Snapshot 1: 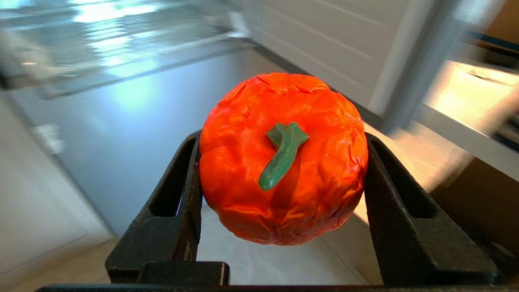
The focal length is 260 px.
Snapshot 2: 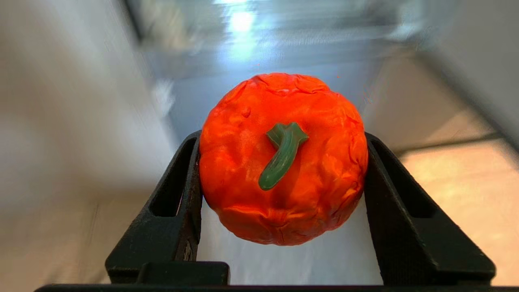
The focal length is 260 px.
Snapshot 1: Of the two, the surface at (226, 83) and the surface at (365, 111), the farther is the surface at (226, 83).
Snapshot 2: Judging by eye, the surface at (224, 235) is 104.6 cm from the camera.
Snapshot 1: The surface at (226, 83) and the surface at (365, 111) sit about 48.6 cm from each other.
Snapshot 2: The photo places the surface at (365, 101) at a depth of 78.8 cm.
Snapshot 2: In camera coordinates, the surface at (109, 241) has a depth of 103.6 cm.
